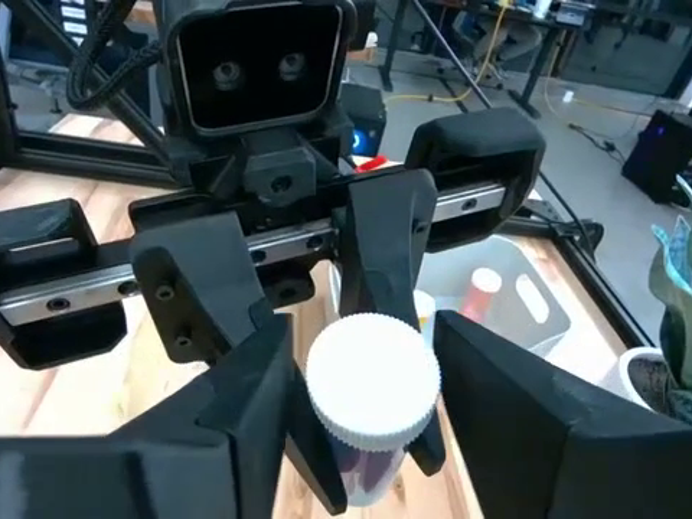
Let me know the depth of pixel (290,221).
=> Roughly 15.4cm from the viewpoint.
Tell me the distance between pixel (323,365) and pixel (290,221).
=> About 7.6cm, straight-line.
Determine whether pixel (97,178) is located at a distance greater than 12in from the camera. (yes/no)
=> Yes
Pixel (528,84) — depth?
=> I'd say 447.9cm.
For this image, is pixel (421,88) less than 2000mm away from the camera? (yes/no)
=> No
